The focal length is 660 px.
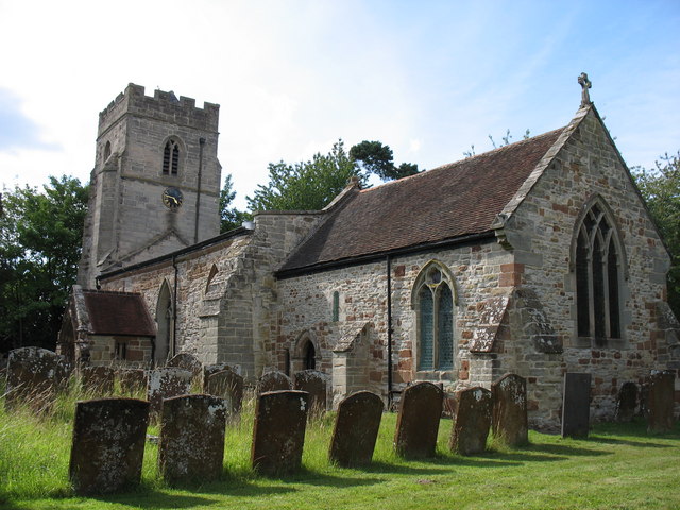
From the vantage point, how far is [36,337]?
37.7 m

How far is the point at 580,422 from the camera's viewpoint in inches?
523

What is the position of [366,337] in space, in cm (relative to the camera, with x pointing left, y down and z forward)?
(-71, 225, 1803)

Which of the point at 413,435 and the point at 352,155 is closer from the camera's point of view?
the point at 413,435

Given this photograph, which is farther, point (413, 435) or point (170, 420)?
point (413, 435)

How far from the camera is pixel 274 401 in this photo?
884 centimetres

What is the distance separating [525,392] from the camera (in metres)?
11.9

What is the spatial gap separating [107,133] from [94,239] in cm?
721

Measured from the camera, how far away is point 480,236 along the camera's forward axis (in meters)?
15.5

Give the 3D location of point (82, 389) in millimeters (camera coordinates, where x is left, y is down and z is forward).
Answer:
(5208, 2717, 13344)

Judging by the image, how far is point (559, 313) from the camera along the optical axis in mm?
15766

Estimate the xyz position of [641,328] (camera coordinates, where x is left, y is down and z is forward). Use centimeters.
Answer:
(-814, 199, 1783)

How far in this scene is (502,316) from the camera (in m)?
14.3

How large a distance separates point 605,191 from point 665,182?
1276cm

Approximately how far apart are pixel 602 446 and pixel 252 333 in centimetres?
1190

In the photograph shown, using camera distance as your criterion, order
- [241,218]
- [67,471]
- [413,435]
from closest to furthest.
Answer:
[67,471]
[413,435]
[241,218]

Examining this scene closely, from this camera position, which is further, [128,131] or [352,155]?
[352,155]

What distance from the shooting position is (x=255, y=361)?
846 inches

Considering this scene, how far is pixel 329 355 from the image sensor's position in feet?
63.5

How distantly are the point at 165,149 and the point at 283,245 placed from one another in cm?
1880

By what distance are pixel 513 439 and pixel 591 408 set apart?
524 centimetres

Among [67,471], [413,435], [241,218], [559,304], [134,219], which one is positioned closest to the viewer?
[67,471]

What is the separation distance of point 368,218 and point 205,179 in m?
20.4
